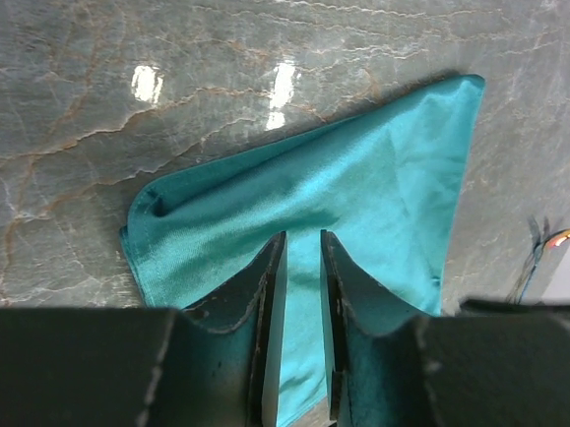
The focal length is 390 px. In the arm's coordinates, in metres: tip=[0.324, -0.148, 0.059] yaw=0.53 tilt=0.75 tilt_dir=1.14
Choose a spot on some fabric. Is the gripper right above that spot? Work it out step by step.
Fabric: pixel (374, 178)
Where the gripper would land: (247, 199)
Offset right in the picture ≈ 0.089 m
Offset up in the picture ≈ -0.016 m (measured parallel to the ground, though from here the point appears above the landing spot)
Picture right, in the arm's axes = (cos(yaw), sin(yaw)) = (cos(0.53), sin(0.53)) = (0.863, 0.506)
Picture up, in the arm's axes = (-sin(yaw), cos(yaw)) = (-0.506, 0.863)
Move = offset right × picture right + offset up × picture up = 0.089 × (0.863, 0.506) + (-0.016) × (-0.506, 0.863) = (0.085, 0.031) m
New position = tip + move = (0.324, -0.148) + (0.085, 0.031) = (0.409, -0.117) m
Length of the move = √(0.085² + 0.031²) = 0.090 m
Lined up (within 0.02 m)? 0.090 ≥ 0.02, so no
